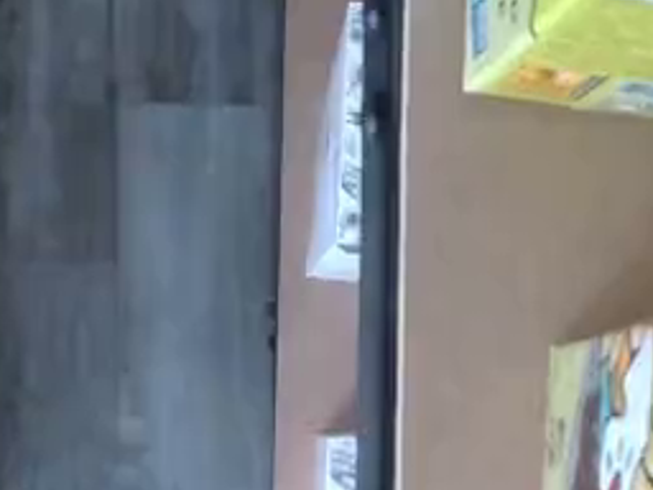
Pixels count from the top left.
> How far away from the viewer does the spot at (253, 47) sit in metres?
1.008 m
> What's the distance to the spot at (480, 243) from the camera position in metres?
0.264 m
> Answer this for the image: the spot at (610, 294) closer to the camera than the spot at (605, 19)? Write 1 for yes and 0 for no.
0
> Give the depth of the spot at (452, 338) relative to the camera. I need it in metres.
0.262 m
